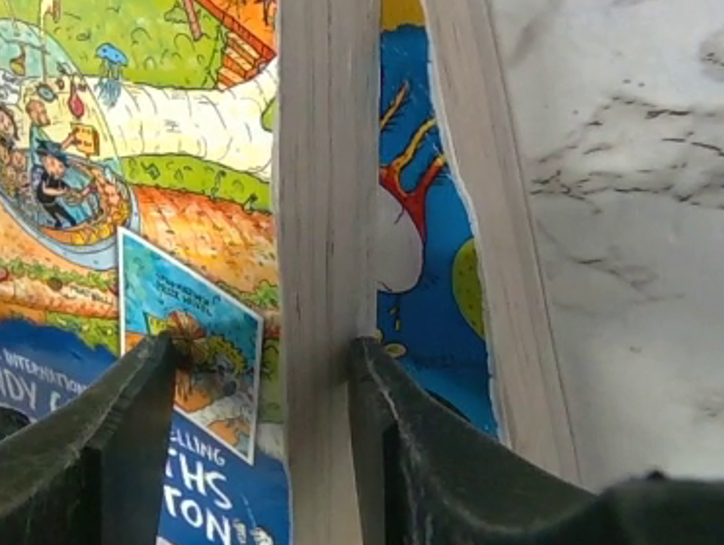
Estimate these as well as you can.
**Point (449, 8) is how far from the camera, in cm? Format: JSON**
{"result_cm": 12.7}

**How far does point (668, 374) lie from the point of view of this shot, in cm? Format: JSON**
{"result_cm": 15.5}

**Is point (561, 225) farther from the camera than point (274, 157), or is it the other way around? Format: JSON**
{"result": "point (561, 225)"}

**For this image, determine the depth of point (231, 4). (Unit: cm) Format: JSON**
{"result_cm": 10.9}

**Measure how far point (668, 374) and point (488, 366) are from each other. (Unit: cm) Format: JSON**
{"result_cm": 3.9}

